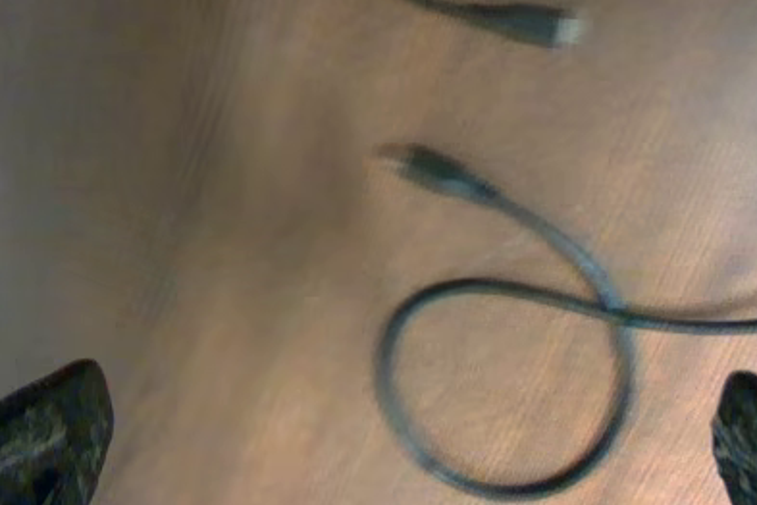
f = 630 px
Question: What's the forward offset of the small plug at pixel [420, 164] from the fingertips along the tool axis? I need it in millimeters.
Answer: 193

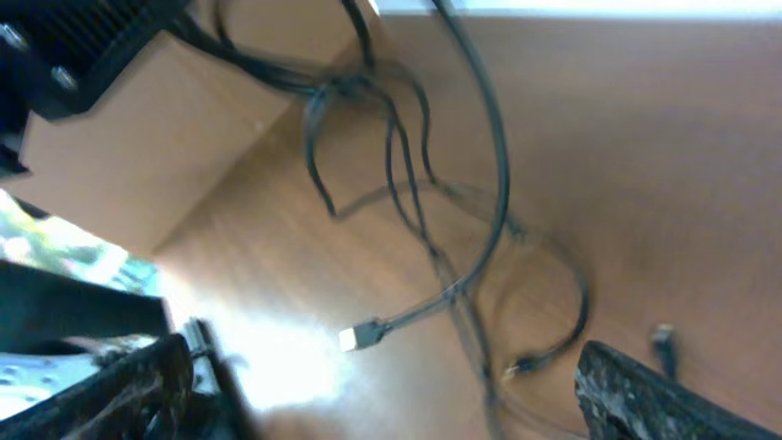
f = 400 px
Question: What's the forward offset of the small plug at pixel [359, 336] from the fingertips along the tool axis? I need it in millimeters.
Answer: 301

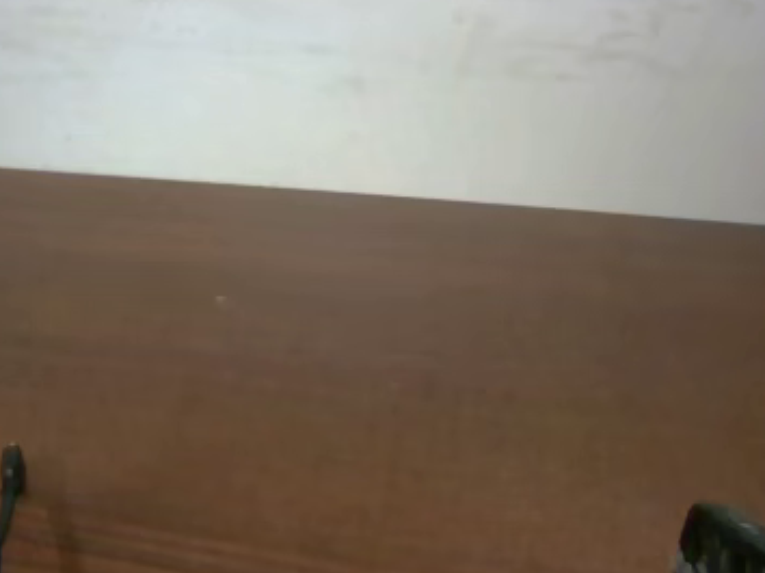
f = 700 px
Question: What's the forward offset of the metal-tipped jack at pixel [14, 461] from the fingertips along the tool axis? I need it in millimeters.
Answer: 197

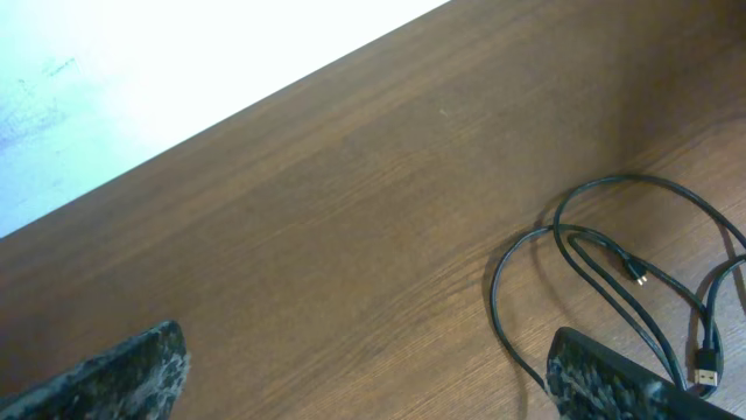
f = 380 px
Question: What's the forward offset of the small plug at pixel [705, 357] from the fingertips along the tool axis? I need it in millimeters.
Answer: 180

